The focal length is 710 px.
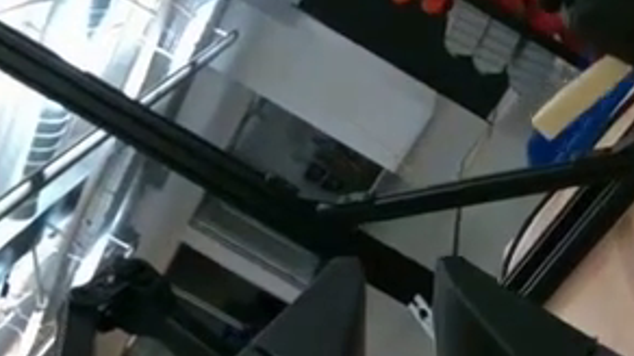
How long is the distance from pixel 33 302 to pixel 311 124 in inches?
89.14

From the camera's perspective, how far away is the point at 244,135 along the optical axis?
514.8 centimetres

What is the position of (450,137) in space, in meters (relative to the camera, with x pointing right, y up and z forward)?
(0.949, 0.286, 4.981)

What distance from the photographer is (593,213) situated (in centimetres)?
64.2

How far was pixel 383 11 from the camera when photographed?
4448 millimetres

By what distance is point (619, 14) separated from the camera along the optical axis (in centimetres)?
34.1

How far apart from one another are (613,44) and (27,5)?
163.57 inches

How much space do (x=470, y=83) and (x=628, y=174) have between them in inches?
157.30

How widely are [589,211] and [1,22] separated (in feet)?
1.967

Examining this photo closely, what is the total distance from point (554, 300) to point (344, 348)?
64.4 centimetres

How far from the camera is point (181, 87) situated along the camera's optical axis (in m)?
5.155

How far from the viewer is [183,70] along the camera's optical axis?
16.676 feet

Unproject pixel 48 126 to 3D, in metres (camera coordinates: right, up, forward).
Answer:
(-1.629, 0.312, 4.292)

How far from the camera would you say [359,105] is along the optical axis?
16.514ft

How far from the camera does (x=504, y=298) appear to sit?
3.46 inches

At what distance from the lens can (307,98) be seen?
5079 millimetres

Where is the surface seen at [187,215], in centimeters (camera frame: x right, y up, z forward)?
(-93.8, -27.5, 515.4)
